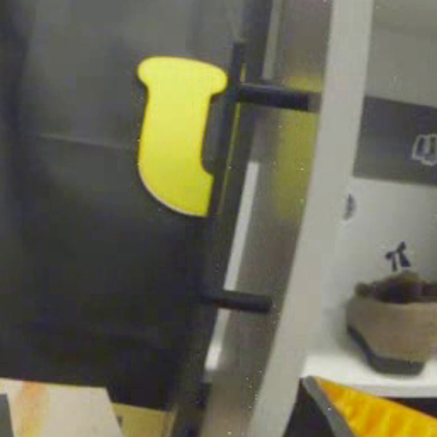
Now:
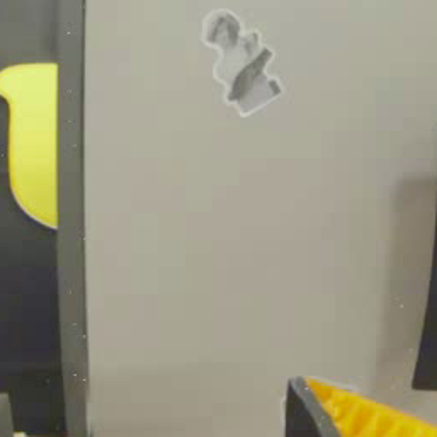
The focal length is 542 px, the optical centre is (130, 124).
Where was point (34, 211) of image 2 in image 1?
[156, 188]
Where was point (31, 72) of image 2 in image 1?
[174, 65]
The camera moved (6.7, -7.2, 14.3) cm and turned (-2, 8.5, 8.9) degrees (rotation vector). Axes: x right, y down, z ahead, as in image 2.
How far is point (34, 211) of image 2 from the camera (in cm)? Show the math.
In image 1: (156, 188)
Lens distortion: too large to triangulate
Estimated depth ~ 90.8 cm
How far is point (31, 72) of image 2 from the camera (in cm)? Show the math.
In image 1: (174, 65)
Lens distortion: too large to triangulate
Estimated depth ~ 94.5 cm
